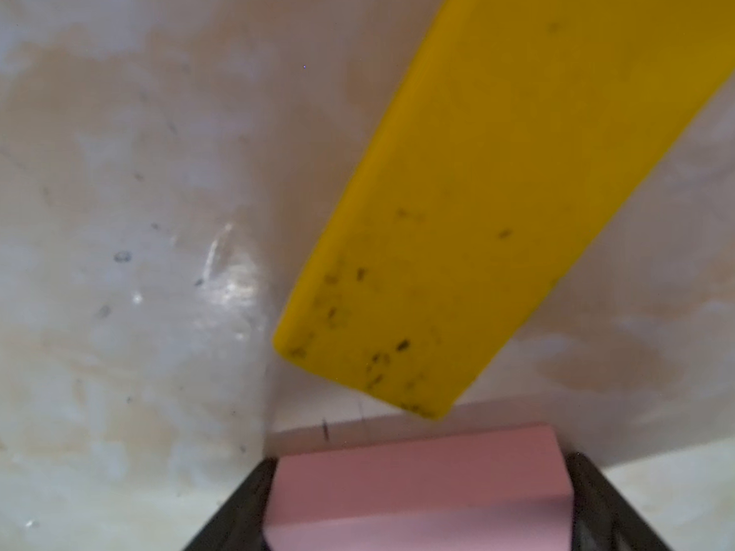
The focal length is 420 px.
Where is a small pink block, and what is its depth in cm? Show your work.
Position in the image: (445, 513)
Opposite edges: (265, 535), (572, 497)
Apparent size = sqrt((572 - 265)^2 + (535 - 497)^2) = 309 px
Real size: about 6.0 cm
Distance from the camera = focal length * real size / apparent size = 420 * 6.0 / 309 = 8.2 cm
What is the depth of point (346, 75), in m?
0.060
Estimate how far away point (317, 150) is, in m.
0.065
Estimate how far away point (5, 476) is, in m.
0.095
